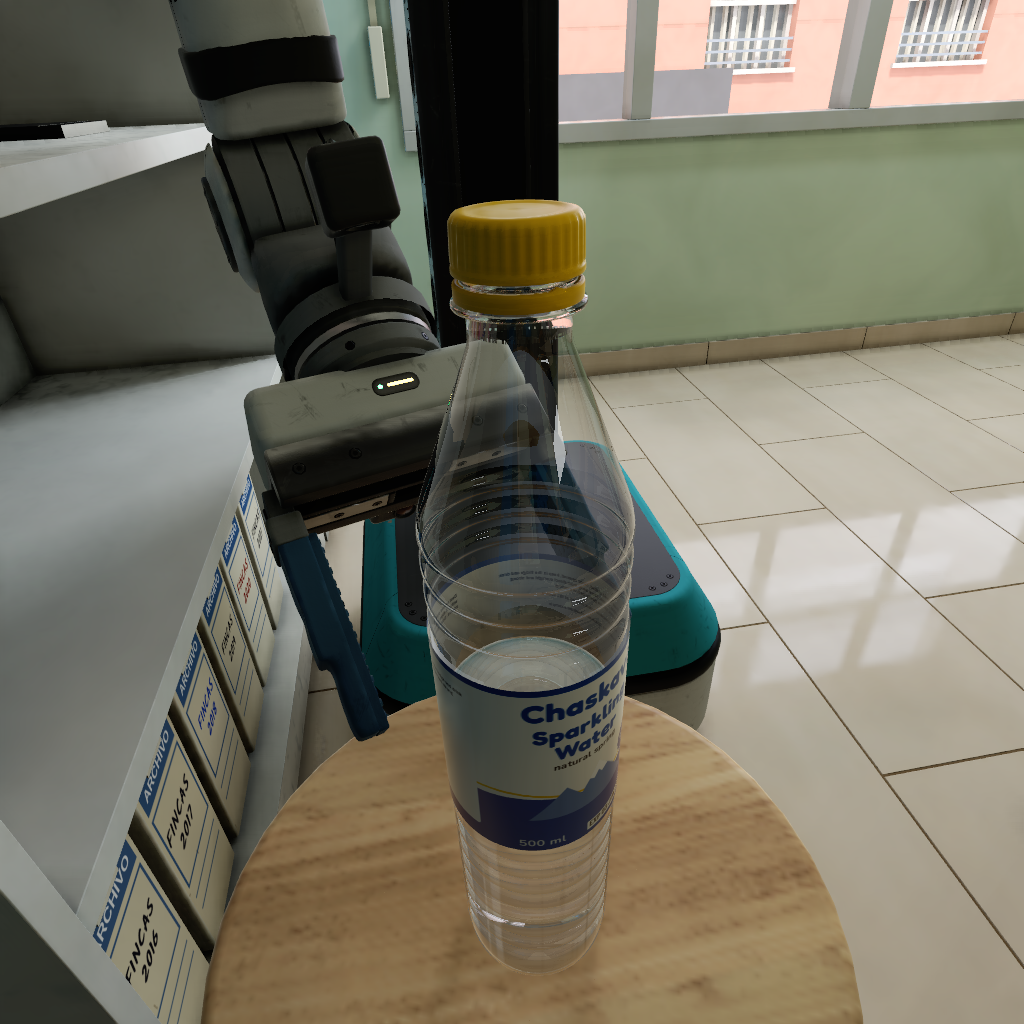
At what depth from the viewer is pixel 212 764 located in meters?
0.69

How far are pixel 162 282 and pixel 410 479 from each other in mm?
995

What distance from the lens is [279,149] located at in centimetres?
27.5

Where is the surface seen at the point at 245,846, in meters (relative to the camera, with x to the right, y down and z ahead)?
(-0.299, 0.375, 0.734)

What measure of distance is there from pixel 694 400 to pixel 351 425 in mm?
1758

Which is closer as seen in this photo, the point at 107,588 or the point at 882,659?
the point at 107,588

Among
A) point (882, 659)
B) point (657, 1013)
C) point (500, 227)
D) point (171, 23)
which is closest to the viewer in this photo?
point (500, 227)

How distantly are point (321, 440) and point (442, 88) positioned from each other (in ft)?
2.11

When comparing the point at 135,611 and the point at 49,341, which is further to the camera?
the point at 49,341

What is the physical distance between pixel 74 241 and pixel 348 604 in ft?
2.33

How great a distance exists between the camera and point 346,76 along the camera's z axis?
5.098ft

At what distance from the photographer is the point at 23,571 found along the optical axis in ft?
2.06

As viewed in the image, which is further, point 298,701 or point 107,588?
point 298,701

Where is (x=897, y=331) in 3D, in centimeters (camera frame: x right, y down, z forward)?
(127.3, -59.6, 216.4)

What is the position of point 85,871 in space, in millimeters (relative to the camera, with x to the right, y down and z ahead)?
(-248, 209, 381)

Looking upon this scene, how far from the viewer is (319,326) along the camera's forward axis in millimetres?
257

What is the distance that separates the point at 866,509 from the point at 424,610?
106.0 centimetres

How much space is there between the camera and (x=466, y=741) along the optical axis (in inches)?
8.13

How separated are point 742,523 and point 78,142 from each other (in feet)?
3.97

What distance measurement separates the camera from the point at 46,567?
2.076ft

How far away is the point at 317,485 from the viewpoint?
23.3cm

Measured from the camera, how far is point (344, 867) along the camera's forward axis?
0.33 metres

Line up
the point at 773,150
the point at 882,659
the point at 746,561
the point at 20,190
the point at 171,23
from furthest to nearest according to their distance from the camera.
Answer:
the point at 773,150, the point at 746,561, the point at 882,659, the point at 171,23, the point at 20,190
